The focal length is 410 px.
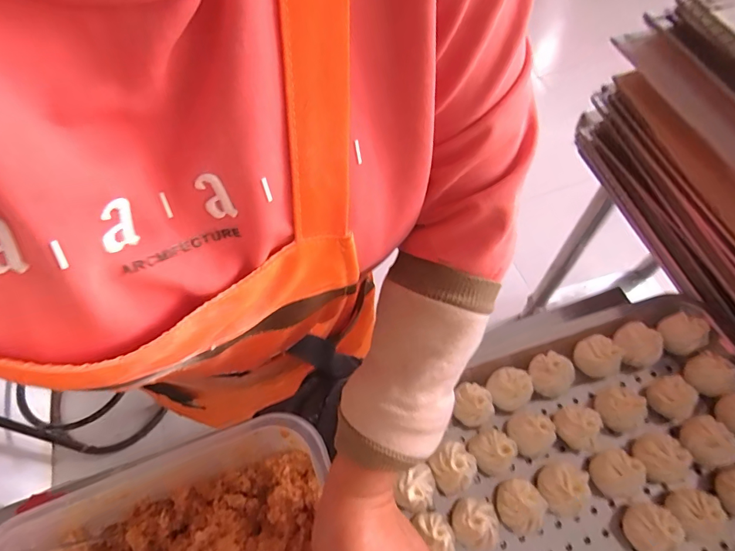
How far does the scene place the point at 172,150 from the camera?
16.5 centimetres

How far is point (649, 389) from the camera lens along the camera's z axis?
0.391 meters

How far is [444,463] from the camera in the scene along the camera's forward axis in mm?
351

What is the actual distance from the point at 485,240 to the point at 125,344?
7.44 inches

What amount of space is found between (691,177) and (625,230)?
835 mm

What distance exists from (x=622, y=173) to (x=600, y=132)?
0.064 metres

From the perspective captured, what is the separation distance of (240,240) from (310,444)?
0.207m

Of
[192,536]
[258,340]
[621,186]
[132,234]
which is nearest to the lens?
[132,234]

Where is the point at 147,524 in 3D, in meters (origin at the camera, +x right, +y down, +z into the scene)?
(-0.191, 0.216, 0.359)

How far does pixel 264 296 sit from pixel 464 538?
27.0cm

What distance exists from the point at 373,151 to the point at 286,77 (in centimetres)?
5.2

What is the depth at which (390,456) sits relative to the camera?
267mm

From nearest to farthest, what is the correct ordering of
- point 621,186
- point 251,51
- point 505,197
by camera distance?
1. point 251,51
2. point 505,197
3. point 621,186

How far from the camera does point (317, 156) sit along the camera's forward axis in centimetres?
17.8

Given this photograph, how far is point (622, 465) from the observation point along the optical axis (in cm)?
34.4

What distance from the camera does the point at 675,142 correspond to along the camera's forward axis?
1.413 feet

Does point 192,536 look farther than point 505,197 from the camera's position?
Yes

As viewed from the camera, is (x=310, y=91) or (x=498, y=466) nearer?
(x=310, y=91)

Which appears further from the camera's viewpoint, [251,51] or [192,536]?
[192,536]

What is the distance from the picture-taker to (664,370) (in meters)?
0.419

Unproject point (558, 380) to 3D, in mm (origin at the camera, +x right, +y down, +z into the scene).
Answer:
(178, 98, 385)

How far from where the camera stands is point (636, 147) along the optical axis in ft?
1.634

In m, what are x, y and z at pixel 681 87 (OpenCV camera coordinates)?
(0.307, -0.184, 0.404)
